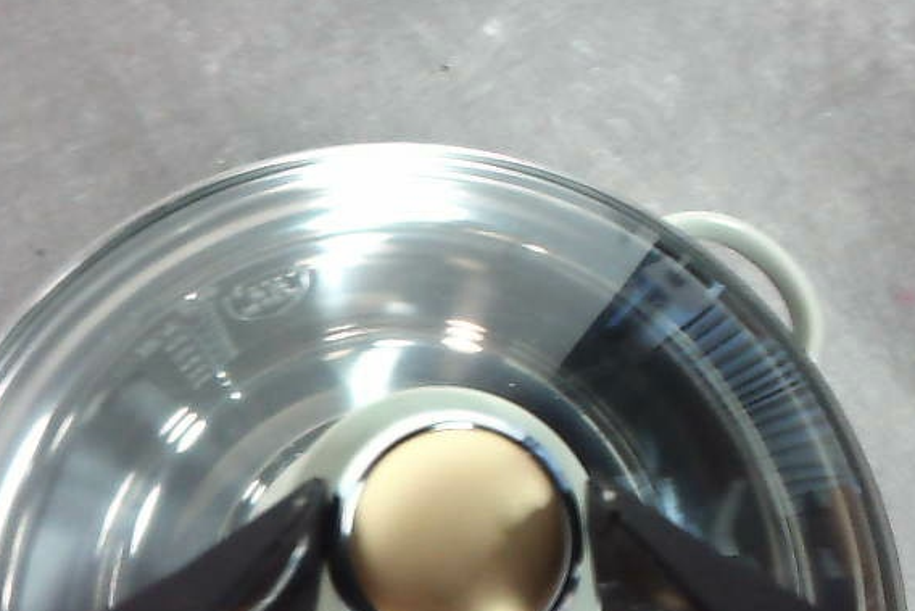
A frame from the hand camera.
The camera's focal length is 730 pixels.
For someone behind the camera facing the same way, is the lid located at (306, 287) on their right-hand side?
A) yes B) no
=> B) no
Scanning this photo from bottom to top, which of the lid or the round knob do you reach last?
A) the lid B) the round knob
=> A) the lid
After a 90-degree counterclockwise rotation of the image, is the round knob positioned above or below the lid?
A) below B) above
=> B) above
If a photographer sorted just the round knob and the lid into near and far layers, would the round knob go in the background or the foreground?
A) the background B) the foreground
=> B) the foreground
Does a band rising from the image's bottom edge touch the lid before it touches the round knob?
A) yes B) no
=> B) no
